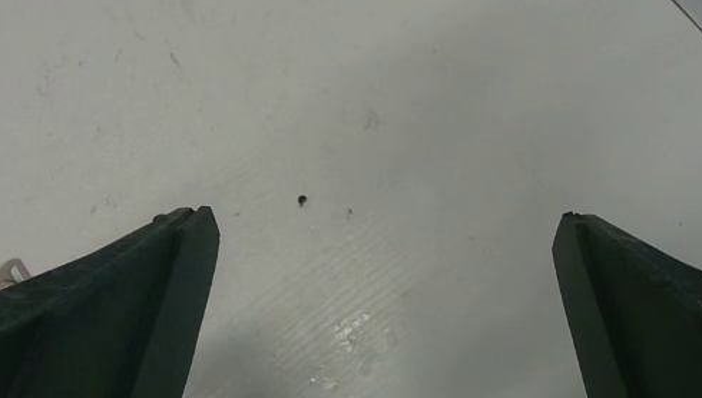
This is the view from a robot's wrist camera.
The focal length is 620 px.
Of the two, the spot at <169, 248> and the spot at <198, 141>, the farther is the spot at <198, 141>.
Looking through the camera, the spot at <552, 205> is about 0.327 m away.
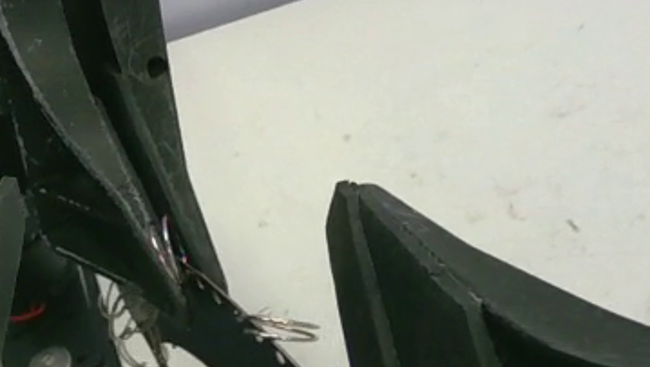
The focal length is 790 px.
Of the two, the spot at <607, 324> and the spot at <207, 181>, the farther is the spot at <207, 181>.
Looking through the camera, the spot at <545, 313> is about 0.090 m away.
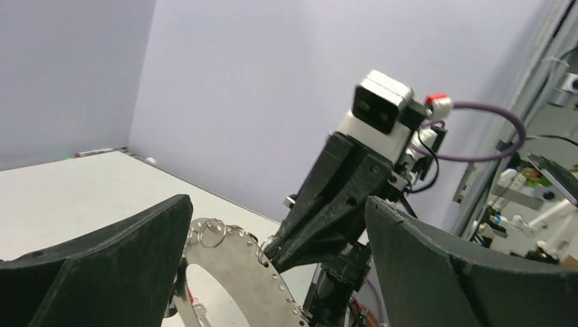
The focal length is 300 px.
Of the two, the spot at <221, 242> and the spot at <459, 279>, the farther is the spot at <221, 242>.
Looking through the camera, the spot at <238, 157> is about 0.911 m away.
